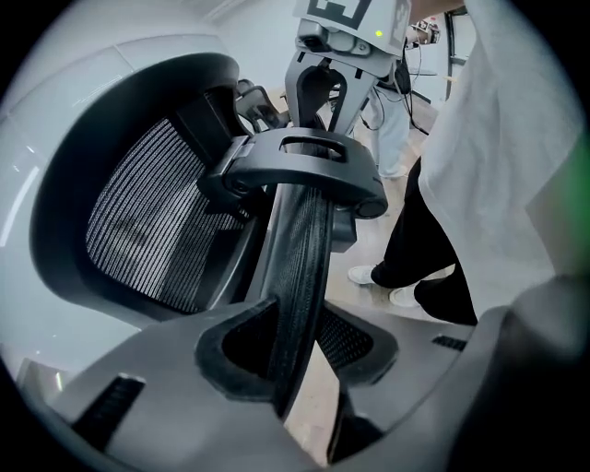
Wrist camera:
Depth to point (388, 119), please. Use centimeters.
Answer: 62.1 centimeters or so.
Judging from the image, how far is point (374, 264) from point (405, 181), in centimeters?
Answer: Approximately 74.9 centimeters.
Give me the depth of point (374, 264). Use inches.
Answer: Roughly 30.0 inches.
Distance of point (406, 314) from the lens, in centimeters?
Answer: Its depth is about 55.5 centimeters.
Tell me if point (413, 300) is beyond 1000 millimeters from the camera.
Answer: no
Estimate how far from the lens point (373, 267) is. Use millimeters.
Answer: 710 millimeters, roughly.
